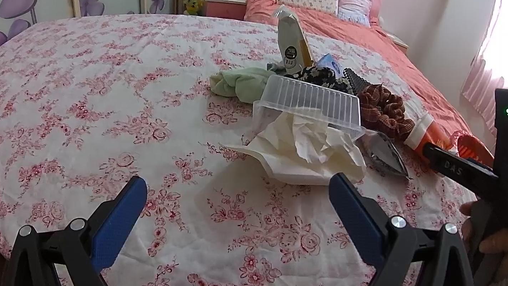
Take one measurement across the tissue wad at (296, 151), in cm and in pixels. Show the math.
True span ≈ 5.1 cm
Endpoints: (289, 183), (305, 117)
Span in pixels = √((305 − 289)² + (183 − 117)²) = 68 px
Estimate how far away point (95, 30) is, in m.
0.412
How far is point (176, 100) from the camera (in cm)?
24.9
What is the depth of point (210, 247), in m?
0.132
